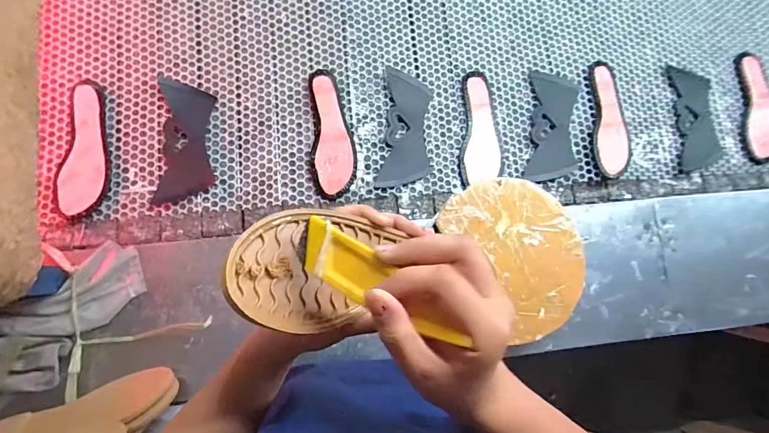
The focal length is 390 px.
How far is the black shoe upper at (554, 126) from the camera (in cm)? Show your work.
Edge pixels: (554, 74), (547, 180)
Real span: about 20.0 cm
Span in pixels = sqrt((554 - 547)^2 + (180 - 74)^2) = 106 px
Distance from the camera = focal length * real span / span in pixels = 390 * 20.0 / 106 = 73.6 cm
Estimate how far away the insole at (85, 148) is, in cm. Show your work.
Edge pixels: (95, 84), (69, 217)
Real span: about 22.2 cm
Span in pixels = sqrt((95 - 69)^2 + (217 - 84)^2) = 136 px
Distance from the camera = focal length * real span / span in pixels = 390 * 22.2 / 136 = 63.7 cm
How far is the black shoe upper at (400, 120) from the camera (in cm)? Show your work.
Edge pixels: (397, 69), (385, 188)
Real span: about 21.5 cm
Span in pixels = sqrt((397 - 385)^2 + (188 - 69)^2) = 120 px
Distance from the camera = focal length * real span / span in pixels = 390 * 21.5 / 120 = 69.9 cm
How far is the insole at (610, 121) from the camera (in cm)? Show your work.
Edge pixels: (607, 66), (612, 178)
Real span: about 21.3 cm
Span in pixels = sqrt((612 - 607)^2 + (178 - 66)^2) = 112 px
Distance from the camera = focal length * real span / span in pixels = 390 * 21.3 / 112 = 74.2 cm
